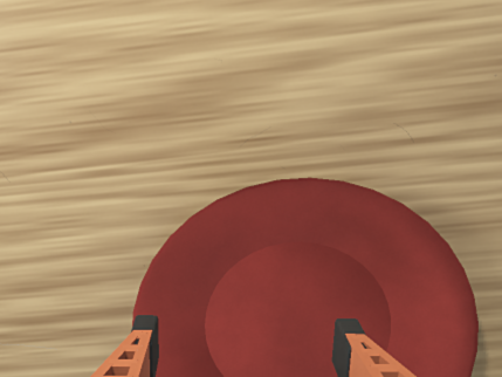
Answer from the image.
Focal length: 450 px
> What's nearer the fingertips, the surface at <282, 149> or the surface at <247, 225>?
The surface at <247, 225>
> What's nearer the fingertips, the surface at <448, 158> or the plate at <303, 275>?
The plate
